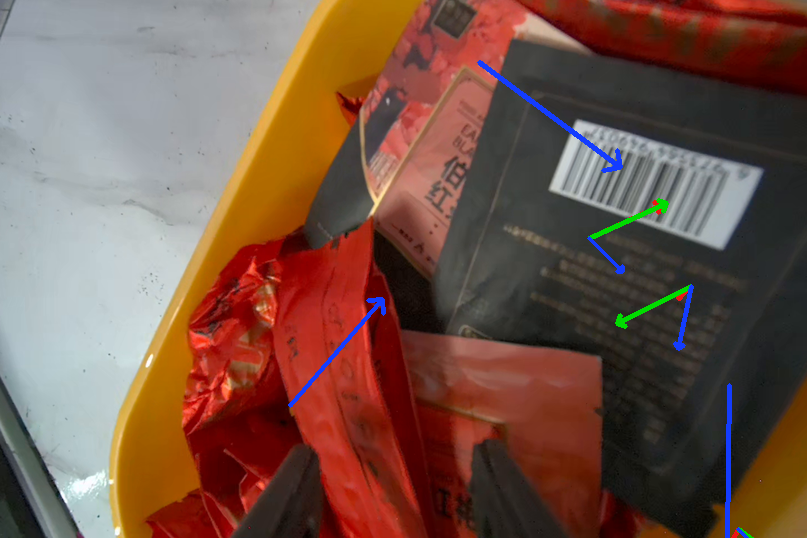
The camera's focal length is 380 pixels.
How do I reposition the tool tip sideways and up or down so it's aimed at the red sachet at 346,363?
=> Translate 0.013 metres to the left and 0.020 metres up.
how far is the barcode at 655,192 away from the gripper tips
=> It's 0.085 metres.
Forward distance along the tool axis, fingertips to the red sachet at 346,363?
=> 0.012 metres forward.
